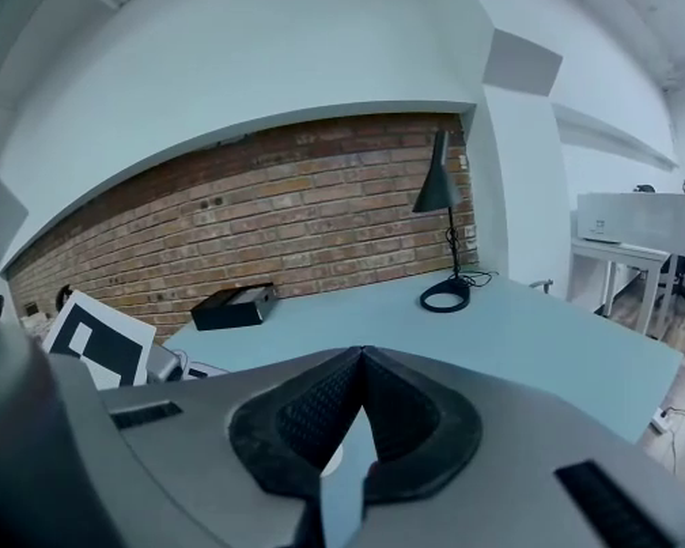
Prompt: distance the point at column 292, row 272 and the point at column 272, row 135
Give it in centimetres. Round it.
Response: 55 cm or so.

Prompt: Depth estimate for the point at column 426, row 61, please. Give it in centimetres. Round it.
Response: About 48 cm from the camera.

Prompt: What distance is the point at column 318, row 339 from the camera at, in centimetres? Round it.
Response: Roughly 54 cm from the viewpoint.

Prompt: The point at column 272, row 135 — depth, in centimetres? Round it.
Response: Somewhere near 68 cm.

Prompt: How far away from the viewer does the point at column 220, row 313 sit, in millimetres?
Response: 640 mm, roughly.

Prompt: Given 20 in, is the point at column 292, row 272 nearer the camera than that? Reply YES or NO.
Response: NO.

